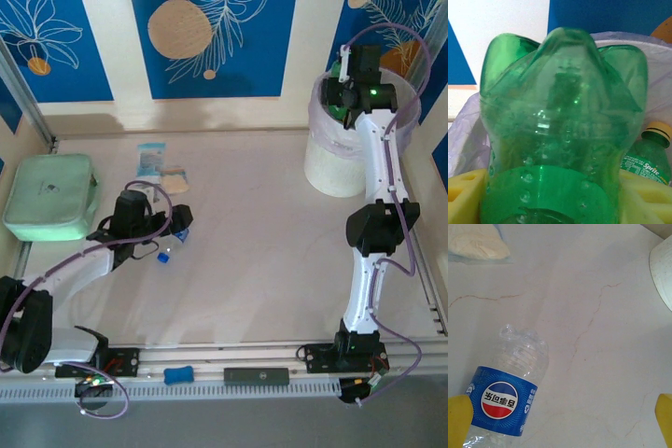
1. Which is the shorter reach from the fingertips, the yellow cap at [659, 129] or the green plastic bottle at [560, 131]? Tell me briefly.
Should be the green plastic bottle.
